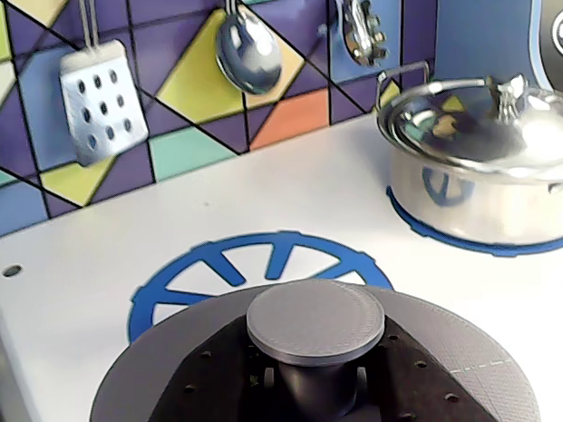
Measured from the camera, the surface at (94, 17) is 26.4 centimeters away.
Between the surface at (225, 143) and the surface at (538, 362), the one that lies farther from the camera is the surface at (225, 143).
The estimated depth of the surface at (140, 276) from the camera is 23.8 centimeters.
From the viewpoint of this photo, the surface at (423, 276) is 22.5 centimeters away.
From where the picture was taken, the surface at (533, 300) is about 20.7 centimeters away.
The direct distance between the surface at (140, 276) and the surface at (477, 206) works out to 13.6 centimeters.
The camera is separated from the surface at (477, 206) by 22.8 centimeters.
